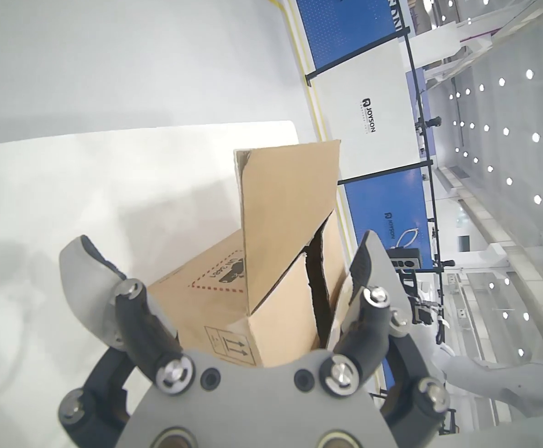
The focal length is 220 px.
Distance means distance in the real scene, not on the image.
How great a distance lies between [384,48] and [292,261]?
299.7 centimetres

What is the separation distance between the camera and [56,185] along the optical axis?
0.622 feet

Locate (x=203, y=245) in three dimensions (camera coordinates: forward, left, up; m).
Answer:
(0.339, 0.106, -0.034)

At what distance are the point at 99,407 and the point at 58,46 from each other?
117.1 centimetres

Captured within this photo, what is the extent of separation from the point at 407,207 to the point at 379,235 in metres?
0.545

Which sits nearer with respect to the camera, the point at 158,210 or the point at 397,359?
the point at 397,359

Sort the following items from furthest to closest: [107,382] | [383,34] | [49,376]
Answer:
[383,34], [49,376], [107,382]

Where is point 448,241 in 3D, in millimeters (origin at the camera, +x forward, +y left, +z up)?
(5861, -4682, -465)

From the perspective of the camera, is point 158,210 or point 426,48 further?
point 426,48

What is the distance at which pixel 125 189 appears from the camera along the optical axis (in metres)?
0.246

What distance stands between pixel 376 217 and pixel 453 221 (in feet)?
13.926

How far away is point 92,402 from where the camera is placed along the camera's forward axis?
6.1cm

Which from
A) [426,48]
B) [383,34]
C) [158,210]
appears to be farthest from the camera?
[426,48]

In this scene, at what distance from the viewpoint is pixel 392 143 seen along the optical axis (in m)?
2.605

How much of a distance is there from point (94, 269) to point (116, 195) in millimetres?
198

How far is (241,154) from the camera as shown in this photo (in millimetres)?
123

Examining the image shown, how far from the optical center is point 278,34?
2.249 meters

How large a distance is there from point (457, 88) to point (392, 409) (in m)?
7.841

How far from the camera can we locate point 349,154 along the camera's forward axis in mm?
2871

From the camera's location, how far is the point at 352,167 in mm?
2942

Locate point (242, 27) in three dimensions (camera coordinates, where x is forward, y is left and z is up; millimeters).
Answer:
(1705, 230, 1600)

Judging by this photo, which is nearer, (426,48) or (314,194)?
(314,194)

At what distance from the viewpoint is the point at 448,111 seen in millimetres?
5648
